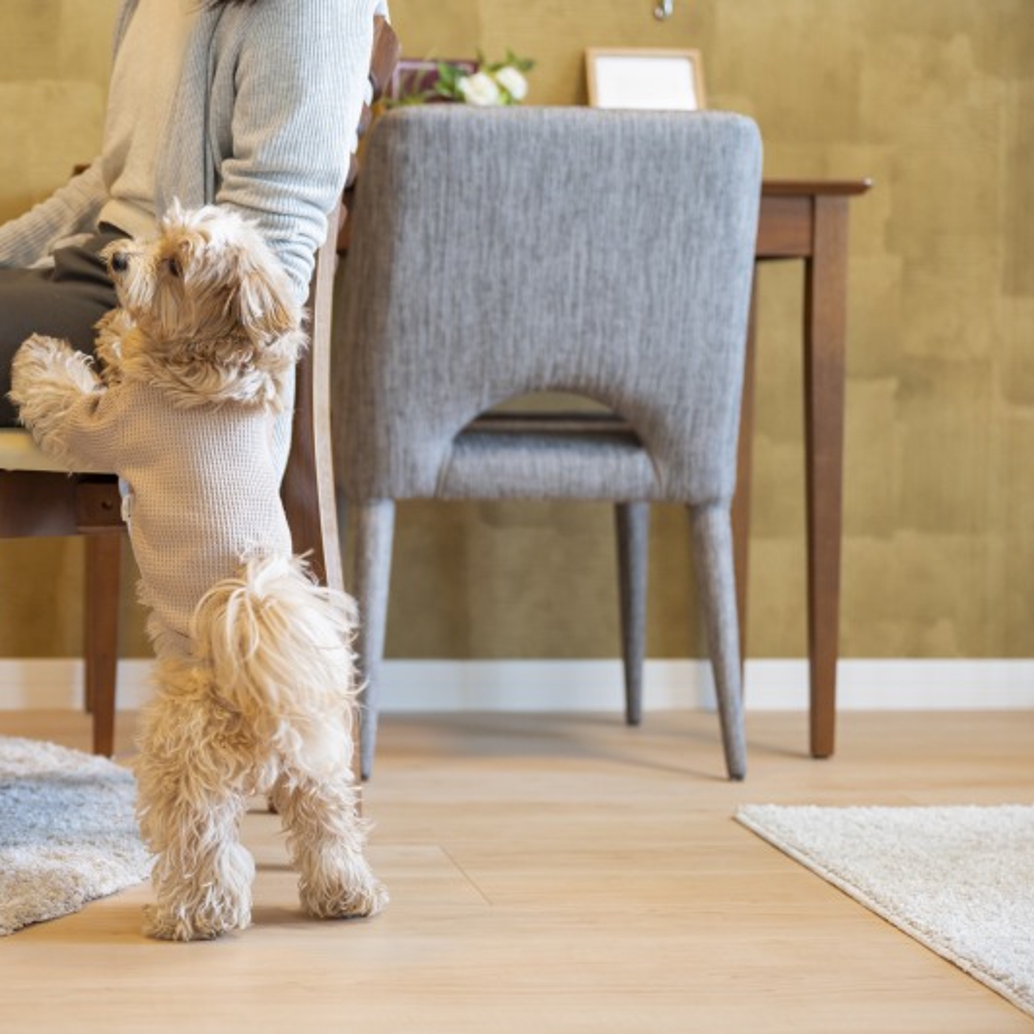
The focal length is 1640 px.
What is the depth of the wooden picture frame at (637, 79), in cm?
288.7
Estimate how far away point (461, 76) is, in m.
2.732
